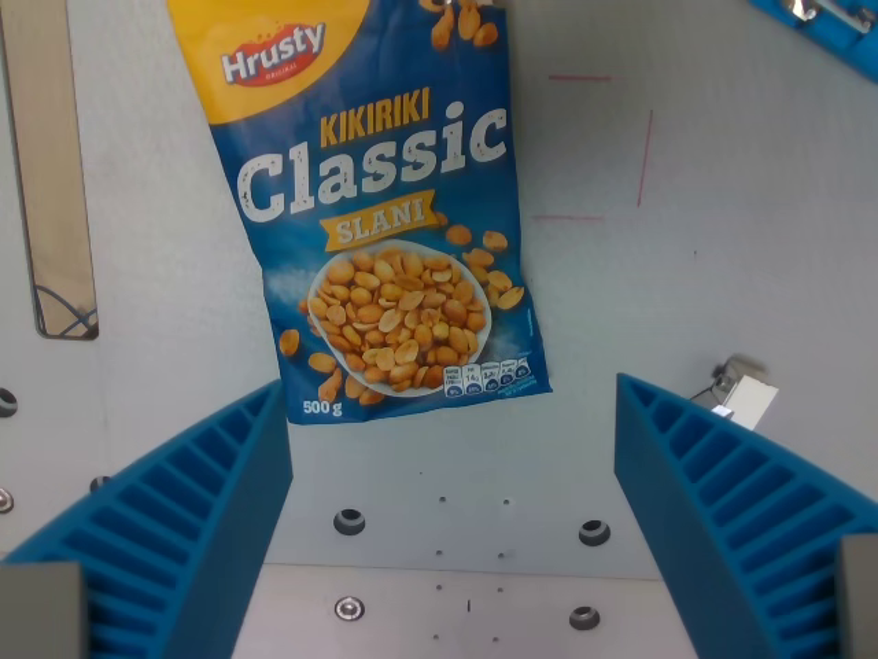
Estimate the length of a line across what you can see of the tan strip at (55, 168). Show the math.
Real size ~ 3.1 cm
Edge pixels: (18, 172), (81, 166)
Size in pixels = sqrt((81 - 18)**2 + (172 - 166)**2) = 63 px
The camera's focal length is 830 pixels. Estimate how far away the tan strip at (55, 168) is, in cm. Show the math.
Distance from the camera = focal length * real size / size in pixels = 830 * 3.1 / 63 = 40.8 cm
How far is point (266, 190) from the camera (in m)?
0.37
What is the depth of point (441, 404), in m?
0.43
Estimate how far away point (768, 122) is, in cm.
39.6
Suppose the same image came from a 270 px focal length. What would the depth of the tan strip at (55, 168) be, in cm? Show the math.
Distance from the camera = focal length * real size / size in pixels = 270 * 3.1 / 63 = 13.3 cm
